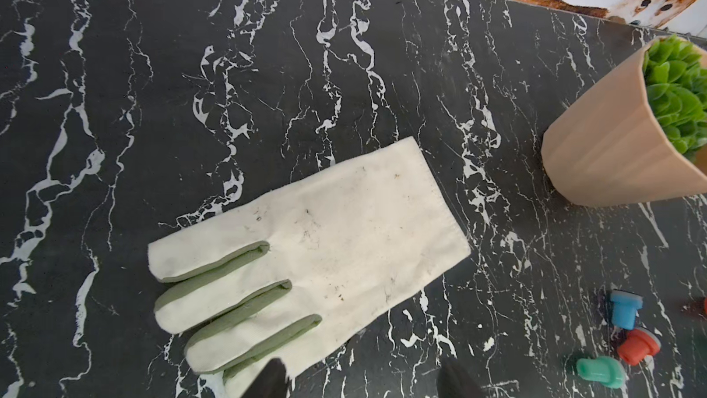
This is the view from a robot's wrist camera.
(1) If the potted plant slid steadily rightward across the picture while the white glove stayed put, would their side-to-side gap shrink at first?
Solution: no
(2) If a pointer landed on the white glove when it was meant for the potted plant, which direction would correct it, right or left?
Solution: right
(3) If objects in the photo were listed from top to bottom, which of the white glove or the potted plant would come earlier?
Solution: the potted plant
